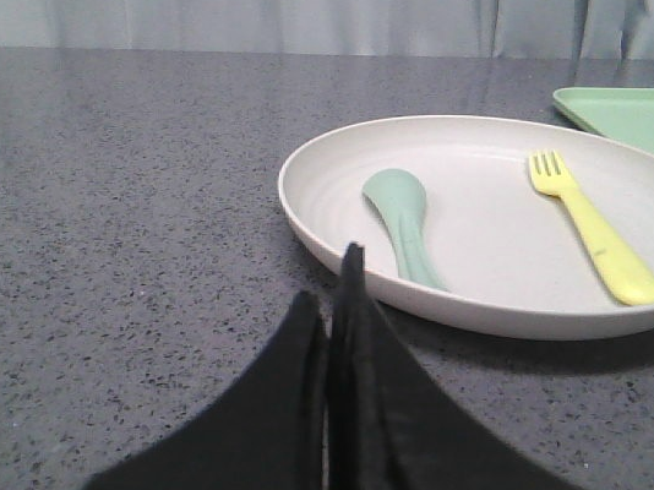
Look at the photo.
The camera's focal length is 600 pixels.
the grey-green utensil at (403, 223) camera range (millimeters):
310
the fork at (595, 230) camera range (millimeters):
307
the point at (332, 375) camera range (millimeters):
111
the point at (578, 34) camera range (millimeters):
721
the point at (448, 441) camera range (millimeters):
71
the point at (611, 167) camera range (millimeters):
363
